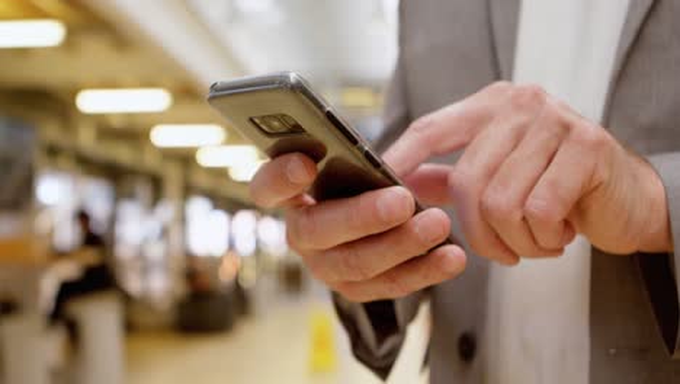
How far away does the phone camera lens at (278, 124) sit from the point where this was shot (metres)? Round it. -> 0.50 m.
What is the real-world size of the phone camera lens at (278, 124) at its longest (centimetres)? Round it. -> 3 cm.
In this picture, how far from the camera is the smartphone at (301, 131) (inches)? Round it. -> 20 in.
